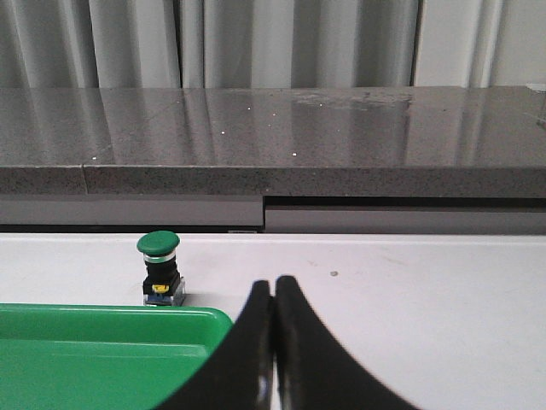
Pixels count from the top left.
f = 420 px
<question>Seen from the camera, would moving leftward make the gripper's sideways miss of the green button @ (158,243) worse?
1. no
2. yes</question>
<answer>1</answer>
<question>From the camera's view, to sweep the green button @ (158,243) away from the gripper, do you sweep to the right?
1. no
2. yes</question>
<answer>1</answer>
